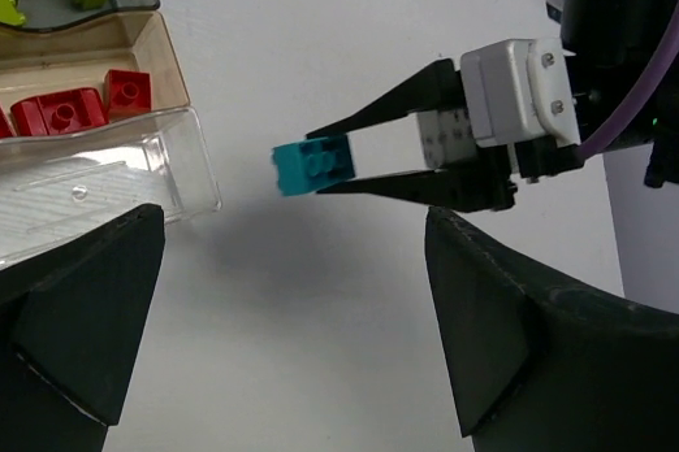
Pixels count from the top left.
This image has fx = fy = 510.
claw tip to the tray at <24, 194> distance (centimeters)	29.2
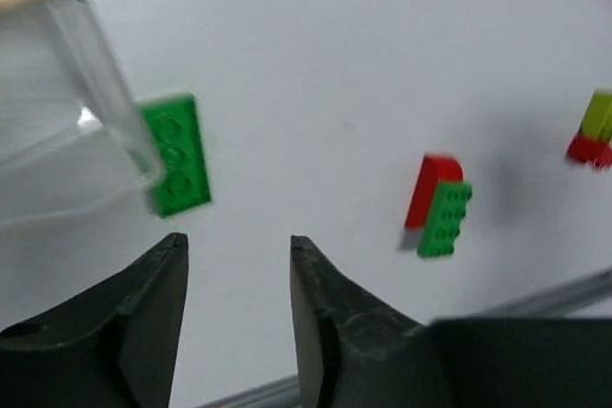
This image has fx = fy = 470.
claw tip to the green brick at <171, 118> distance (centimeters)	12.5
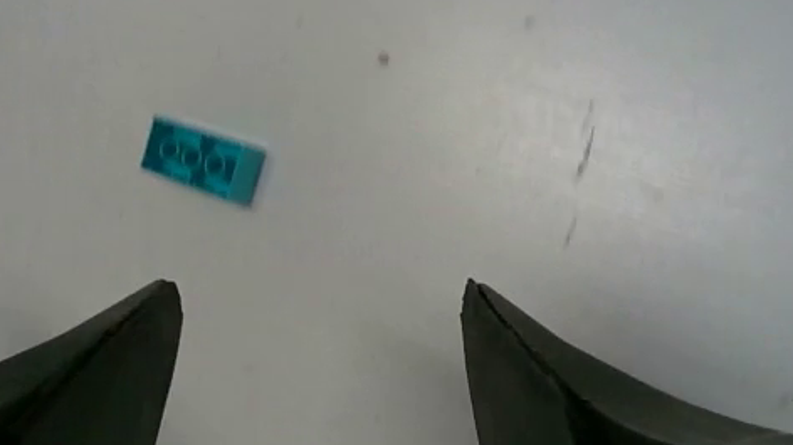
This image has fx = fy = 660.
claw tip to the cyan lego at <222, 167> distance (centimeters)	21.6
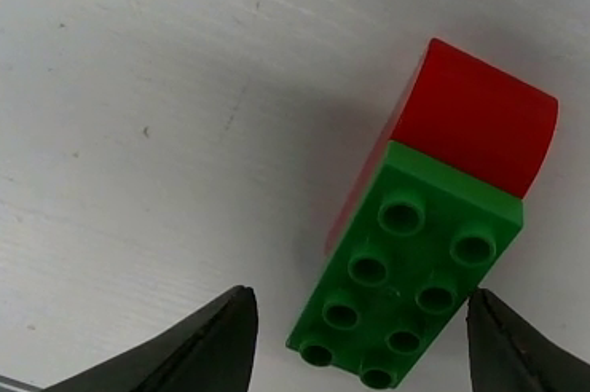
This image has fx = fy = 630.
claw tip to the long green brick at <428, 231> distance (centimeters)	3.0
